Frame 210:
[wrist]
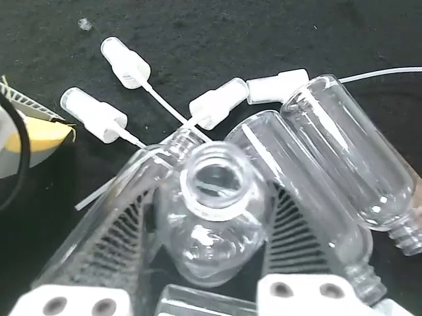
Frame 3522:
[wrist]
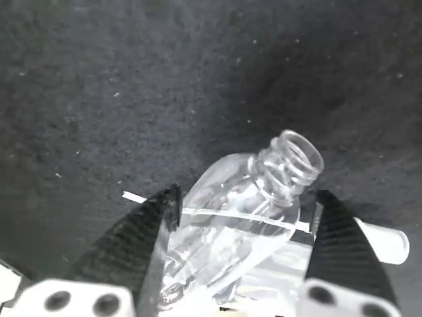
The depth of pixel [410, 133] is 11.5 cm.
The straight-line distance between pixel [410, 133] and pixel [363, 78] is 3.6 cm.
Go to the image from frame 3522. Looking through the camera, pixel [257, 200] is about 11.8 cm away.
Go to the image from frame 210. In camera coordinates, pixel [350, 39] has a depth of 24.8 cm.
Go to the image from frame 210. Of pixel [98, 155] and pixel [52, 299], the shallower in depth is pixel [52, 299].
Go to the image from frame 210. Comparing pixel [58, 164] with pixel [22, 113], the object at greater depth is pixel [58, 164].
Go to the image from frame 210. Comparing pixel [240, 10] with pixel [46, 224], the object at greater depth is pixel [240, 10].
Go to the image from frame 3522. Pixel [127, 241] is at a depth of 9.7 cm.
